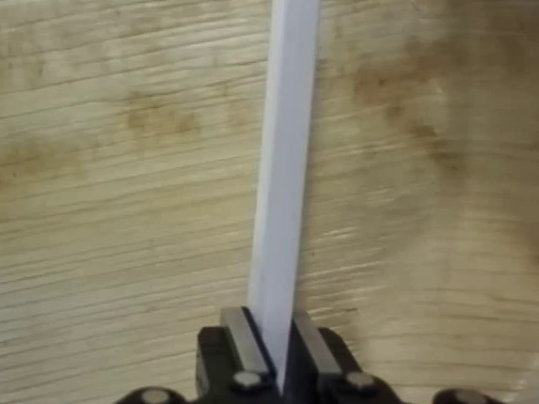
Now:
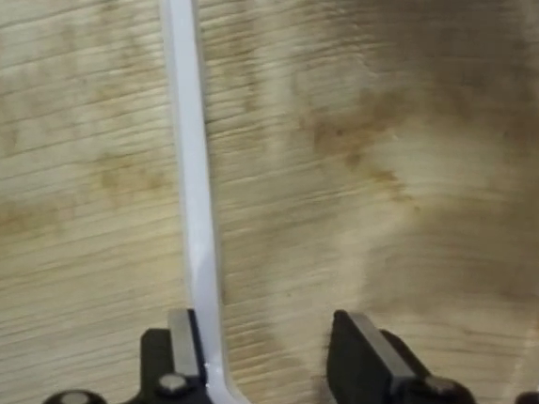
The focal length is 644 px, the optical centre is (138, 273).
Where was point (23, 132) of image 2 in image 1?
[49, 64]
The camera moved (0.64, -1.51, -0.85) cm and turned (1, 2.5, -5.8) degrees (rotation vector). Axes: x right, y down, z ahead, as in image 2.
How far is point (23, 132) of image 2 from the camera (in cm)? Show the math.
Match in image 1: (49, 64)
Lens distortion: small
Corrected for the turn = (49, 64) rotated by (-1, -2.5, 5.8) degrees = (42, 66)
Parallax in y = 66 - 132 = -66 px
Pixels from centre = 66 - 273 = -207 px
Depth = (focal length * move down - pixels from centre * move ahead) / parallax = (644 * (-1.51) - (-207) * (-0.85)) / (-66) = (-972.44 - 175.95) / (-66) = -1148.39 / (-66) = 17.4 cm
